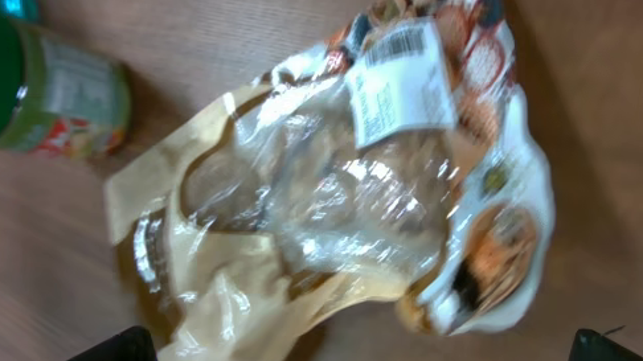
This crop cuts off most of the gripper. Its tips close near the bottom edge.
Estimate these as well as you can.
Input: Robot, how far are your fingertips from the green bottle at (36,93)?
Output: Something like 19.9 cm.
